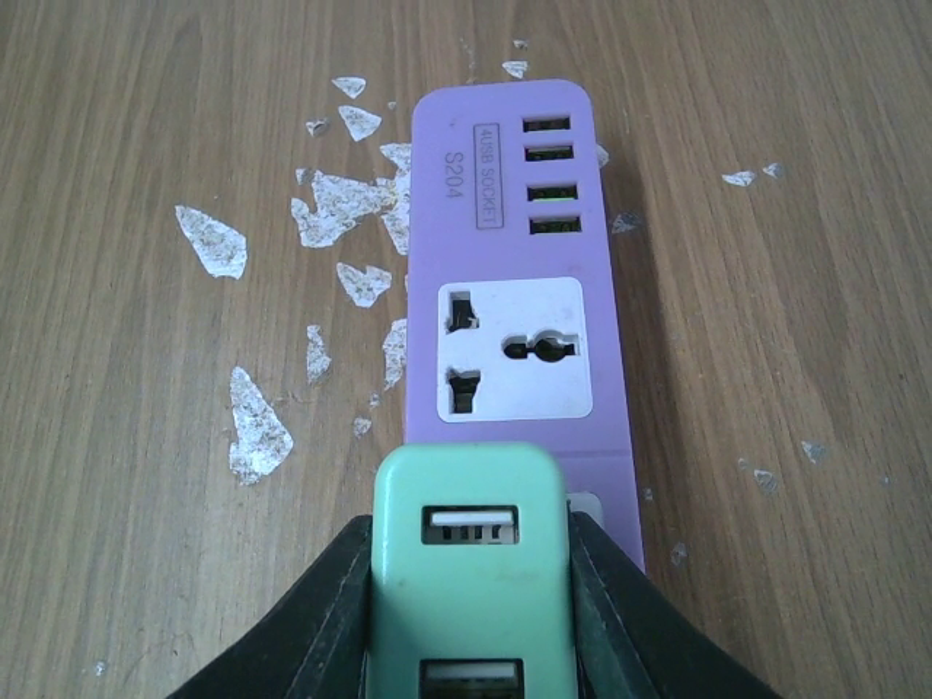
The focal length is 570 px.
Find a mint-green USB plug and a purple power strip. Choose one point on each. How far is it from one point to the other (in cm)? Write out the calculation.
Mint-green USB plug: at (471, 618), depth ~ 6.8 cm
Purple power strip: at (490, 141), depth ~ 14.6 cm
Difference across the image ~ 8.6 cm
Depth difference = 14.6 - 6.8 = 7.8 cm
Distance = sqrt(difference across the image**2 + depth difference**2) = sqrt(8.6**2 + 7.8**2) = 11.6 cm
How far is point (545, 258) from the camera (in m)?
0.13
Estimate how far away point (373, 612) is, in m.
0.07
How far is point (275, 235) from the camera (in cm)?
18.1
